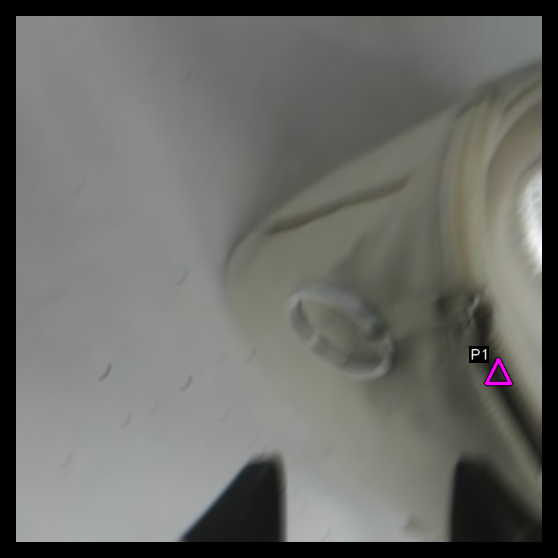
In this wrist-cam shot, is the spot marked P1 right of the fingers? yes
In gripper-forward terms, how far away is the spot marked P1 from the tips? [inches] 1.3 in
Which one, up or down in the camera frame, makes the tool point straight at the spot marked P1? up
